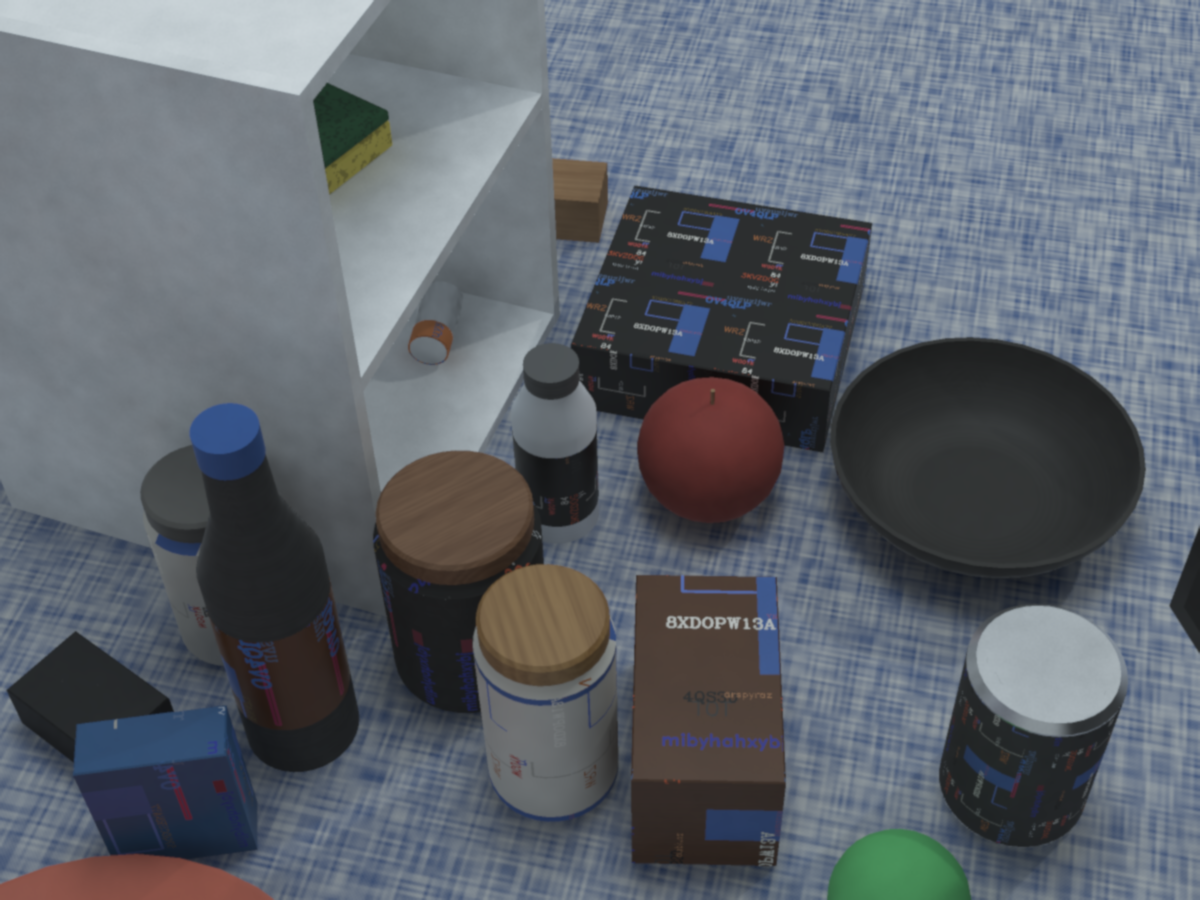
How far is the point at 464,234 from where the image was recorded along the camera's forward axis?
108.3 centimetres

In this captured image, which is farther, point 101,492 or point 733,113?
point 733,113

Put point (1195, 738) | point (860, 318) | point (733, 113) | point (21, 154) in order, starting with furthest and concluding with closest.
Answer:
point (733, 113) > point (860, 318) > point (1195, 738) > point (21, 154)

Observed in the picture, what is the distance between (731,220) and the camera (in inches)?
43.16

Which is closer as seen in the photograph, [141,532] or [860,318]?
[141,532]

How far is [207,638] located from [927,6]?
77.8 cm

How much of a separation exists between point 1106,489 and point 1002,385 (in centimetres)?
9.5

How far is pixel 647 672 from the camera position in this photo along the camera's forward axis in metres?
0.84

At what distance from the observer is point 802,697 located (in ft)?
3.01

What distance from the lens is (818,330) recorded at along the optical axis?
1.03 m

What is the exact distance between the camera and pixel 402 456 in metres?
1.03

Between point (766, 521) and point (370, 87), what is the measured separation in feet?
1.11

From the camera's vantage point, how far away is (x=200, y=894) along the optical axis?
827 millimetres

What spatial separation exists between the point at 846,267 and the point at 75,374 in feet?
1.52

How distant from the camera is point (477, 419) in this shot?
1046mm

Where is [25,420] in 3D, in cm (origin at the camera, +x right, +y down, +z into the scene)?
(-31.6, -1.6, 94.4)

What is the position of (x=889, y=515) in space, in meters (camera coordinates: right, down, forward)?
(0.167, 0.038, 0.989)
